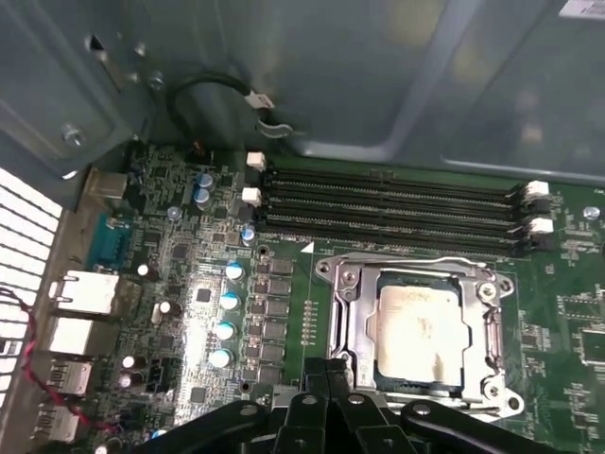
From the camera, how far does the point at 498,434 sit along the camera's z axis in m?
0.094

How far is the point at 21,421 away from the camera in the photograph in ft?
0.472

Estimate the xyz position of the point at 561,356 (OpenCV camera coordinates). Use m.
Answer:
(0.129, 0.062, 0.183)

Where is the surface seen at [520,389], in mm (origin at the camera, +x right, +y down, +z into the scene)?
(105, 76, 178)

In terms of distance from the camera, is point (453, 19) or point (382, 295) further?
point (382, 295)

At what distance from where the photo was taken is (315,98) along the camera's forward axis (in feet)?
0.565

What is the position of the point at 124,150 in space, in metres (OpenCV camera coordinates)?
(-0.096, -0.044, 0.203)

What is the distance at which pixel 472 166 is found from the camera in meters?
0.207

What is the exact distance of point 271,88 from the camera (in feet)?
0.550

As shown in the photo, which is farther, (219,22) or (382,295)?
(382,295)

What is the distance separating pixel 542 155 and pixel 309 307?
0.469 ft

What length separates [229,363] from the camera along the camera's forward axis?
0.174 meters

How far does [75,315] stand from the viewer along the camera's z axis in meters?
0.157

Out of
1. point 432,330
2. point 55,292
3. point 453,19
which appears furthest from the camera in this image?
point 432,330

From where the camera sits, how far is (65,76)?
0.396ft

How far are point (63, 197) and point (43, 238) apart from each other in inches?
0.80

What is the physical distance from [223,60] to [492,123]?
123 mm

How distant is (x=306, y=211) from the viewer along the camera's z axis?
20.0 cm

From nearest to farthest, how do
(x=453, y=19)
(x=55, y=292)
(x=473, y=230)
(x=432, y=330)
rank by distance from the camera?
(x=453, y=19), (x=55, y=292), (x=432, y=330), (x=473, y=230)

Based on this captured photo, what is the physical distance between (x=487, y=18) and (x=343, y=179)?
0.335 ft

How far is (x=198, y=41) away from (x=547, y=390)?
0.220 m

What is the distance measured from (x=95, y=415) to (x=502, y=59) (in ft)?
0.727

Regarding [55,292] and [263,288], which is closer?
[55,292]
